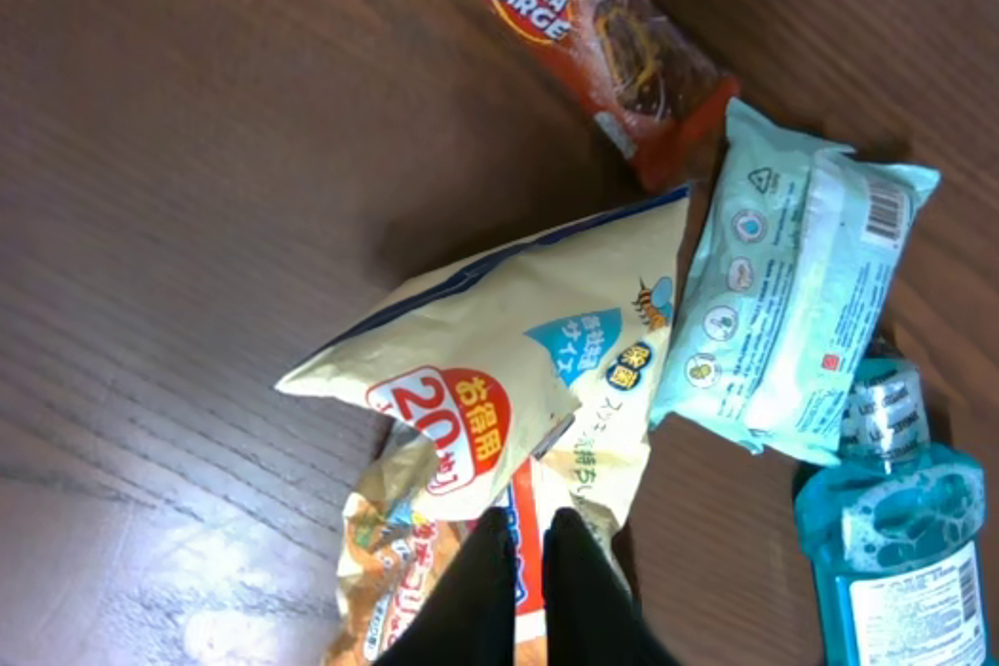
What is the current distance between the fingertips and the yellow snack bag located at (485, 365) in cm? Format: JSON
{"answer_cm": 6.8}
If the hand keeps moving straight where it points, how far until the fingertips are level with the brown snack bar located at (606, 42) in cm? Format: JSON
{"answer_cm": 15.1}
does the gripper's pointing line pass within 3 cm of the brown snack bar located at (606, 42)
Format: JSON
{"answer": false}
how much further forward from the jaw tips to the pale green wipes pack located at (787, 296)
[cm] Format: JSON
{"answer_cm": 12.7}
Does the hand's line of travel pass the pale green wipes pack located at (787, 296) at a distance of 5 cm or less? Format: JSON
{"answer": false}
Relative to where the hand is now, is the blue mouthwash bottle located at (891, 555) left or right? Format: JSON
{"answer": "right"}
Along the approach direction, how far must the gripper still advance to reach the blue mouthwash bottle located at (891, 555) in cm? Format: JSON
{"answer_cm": 10.1}
